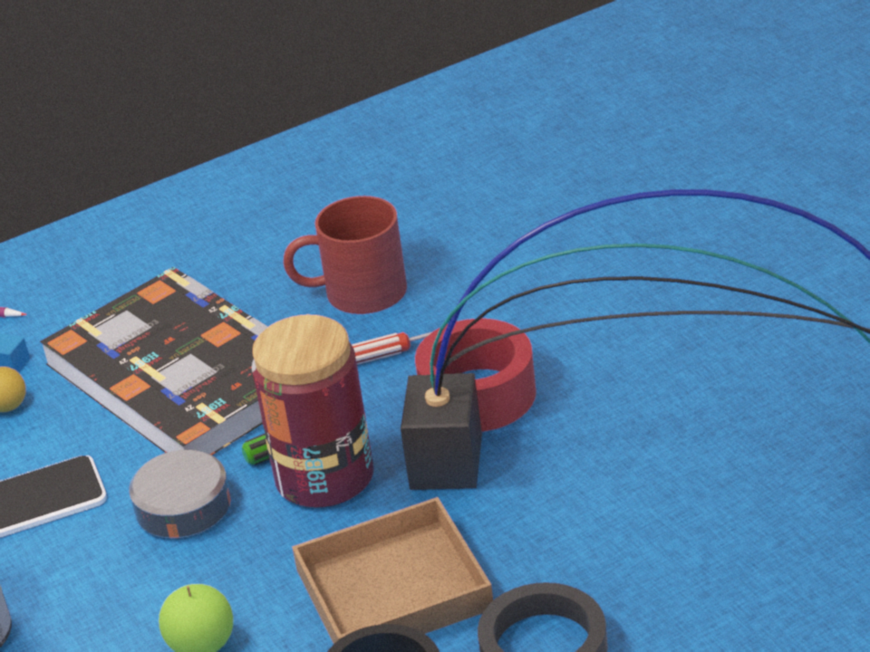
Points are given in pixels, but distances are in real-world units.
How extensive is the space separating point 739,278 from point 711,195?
33.5 centimetres

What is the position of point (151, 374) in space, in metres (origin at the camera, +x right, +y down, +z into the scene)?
(-0.264, 0.045, 1.967)

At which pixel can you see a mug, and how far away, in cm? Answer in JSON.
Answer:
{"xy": [355, 255], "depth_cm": 201.4}

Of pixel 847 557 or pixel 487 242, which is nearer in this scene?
pixel 847 557

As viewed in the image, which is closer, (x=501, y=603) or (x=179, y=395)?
(x=501, y=603)

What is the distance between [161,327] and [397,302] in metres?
0.231

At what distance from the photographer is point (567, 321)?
5.821ft

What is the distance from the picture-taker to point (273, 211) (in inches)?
87.41

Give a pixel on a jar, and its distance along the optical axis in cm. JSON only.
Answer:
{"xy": [312, 410], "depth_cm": 176.2}

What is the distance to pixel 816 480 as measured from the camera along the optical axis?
179.4 cm

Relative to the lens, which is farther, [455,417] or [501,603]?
[455,417]

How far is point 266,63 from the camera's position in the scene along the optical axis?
154.77 inches

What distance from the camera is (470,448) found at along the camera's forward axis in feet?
5.915

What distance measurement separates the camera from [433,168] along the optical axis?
7.393 ft

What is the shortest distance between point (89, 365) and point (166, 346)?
7.4cm

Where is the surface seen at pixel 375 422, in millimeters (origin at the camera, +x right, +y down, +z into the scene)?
(-54, 88, 1920)

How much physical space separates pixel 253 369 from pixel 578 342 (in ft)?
1.156

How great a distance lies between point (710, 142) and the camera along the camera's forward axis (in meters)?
2.236

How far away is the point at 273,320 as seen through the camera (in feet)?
6.772
